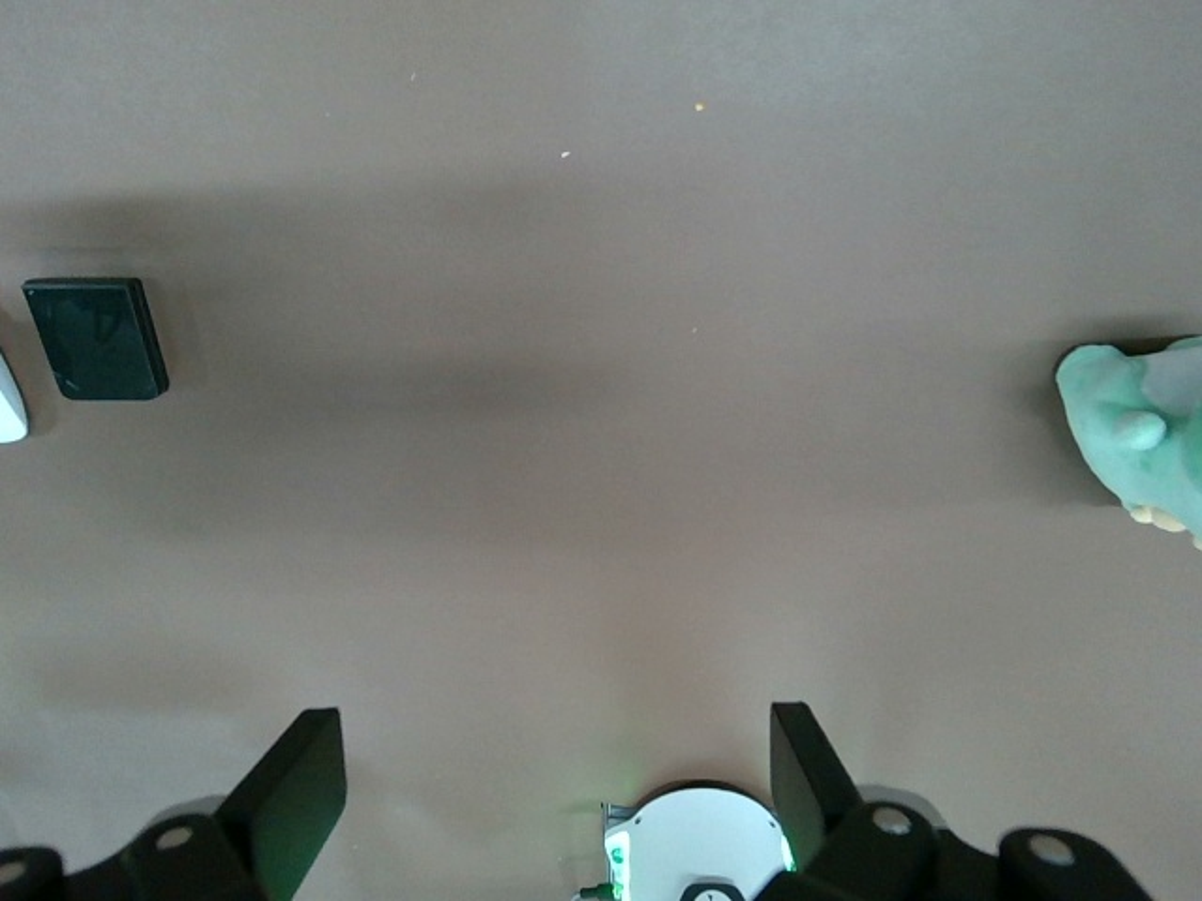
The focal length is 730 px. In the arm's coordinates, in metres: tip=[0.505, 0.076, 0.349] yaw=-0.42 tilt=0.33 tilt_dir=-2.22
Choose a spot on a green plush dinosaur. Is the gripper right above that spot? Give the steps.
Green plush dinosaur: pixel (1133, 408)
Spot straight below the gripper: (623, 318)
Error right in the image ≈ 0.296 m
Error up in the image ≈ -0.031 m
Image right, in the arm's axes = (cos(yaw), sin(yaw)) = (cos(-0.42), sin(-0.42)) = (0.913, -0.408)
Image up, in the arm's axes = (-sin(yaw), cos(yaw)) = (0.408, 0.913)
Move = error right × image right + error up × image up = 0.296 × (0.913, -0.408) + (-0.031) × (0.408, 0.913) = (0.258, -0.149) m
New position = tip + move = (0.505, 0.076) + (0.258, -0.149) = (0.763, -0.073) m
Length of the move = √(0.258² + (-0.149)²) = 0.298 m
Lined up (within 0.02 m)? 0.298 ≥ 0.02, so no
